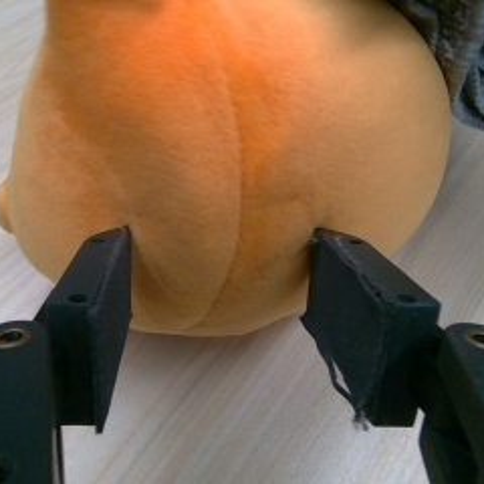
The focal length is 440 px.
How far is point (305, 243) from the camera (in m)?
0.108
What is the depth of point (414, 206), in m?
0.126
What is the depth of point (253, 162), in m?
0.111
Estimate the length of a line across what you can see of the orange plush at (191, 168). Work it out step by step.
Physical span: about 12.5 cm
Endpoints: (11, 168), (442, 168)
Span in the image = 442 - 11 = 431 px
